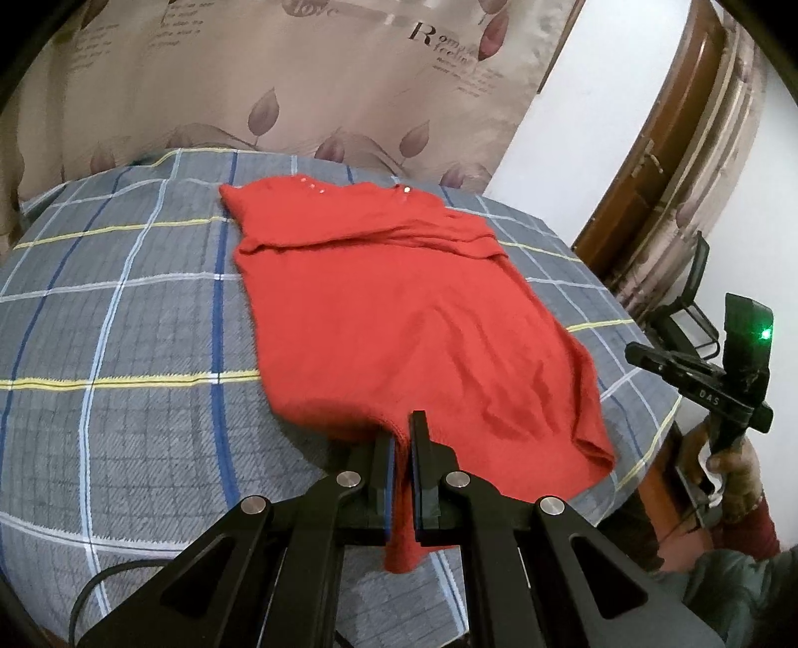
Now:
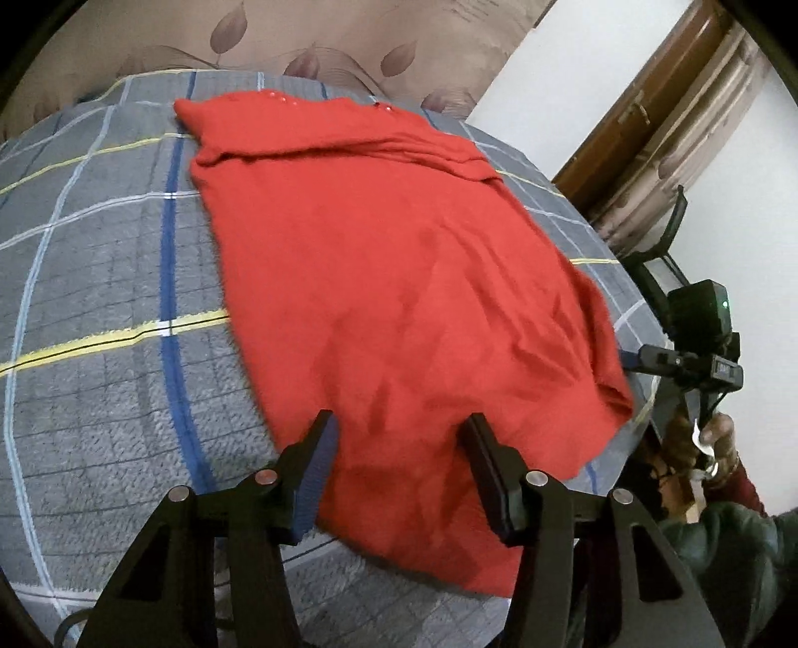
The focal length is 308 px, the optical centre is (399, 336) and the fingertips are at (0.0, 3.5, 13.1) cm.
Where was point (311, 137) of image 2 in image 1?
[332, 229]
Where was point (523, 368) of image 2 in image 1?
[488, 428]
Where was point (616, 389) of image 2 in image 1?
[594, 444]
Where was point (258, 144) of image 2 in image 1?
[288, 236]
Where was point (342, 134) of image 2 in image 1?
[359, 226]
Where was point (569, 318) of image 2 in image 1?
[548, 386]
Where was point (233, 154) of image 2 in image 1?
[268, 246]
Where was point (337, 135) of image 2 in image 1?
[354, 227]
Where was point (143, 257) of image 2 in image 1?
[199, 324]
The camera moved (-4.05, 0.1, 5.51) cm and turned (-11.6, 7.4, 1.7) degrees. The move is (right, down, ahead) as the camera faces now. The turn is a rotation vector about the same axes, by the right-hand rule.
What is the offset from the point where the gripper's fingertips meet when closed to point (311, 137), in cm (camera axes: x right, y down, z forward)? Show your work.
Match in image 1: (332, 229)
Lens distortion: too large to triangulate
Estimated depth ≈ 22.5 cm
Right of the camera ≈ -7.9 cm
Down from the camera ≈ -17.8 cm
From the fingertips = (right, down, depth) − fingertips = (-7.9, -17.8, 22.5) − (0.0, 3.5, 13.1) = (-7.9, -21.3, 9.4) cm
If I closed now, would that point be between the fingertips? no
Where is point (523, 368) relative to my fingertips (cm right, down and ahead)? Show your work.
Match in image 1: (488, 428)
Lens distortion: small
With the camera's turn undone = (488, 428) rotated by (11.6, -7.4, -1.7) degrees = (445, 360)
Parallax in x = 445 − 523 = -78 px
Pixels from centre = 445 − 399 = 46 px
Depth = (focal length × move right − pixels from centre × move ahead) ÷ parallax = (308 × (-4.05) − 46 × 5.51) ÷ (-78) = (-1247.4 − 253.46) ÷ (-78) = -1500.86 ÷ (-78) = 19.2 cm
Right of the camera ≈ 8.2 cm
Down from the camera ≈ 2.1 cm
From the fingertips = (right, down, depth) − fingertips = (8.2, 2.1, 19.2) − (0.0, 3.5, 13.1) = (8.2, -1.4, 6.1) cm
If I closed now, would that point be between the fingertips? no
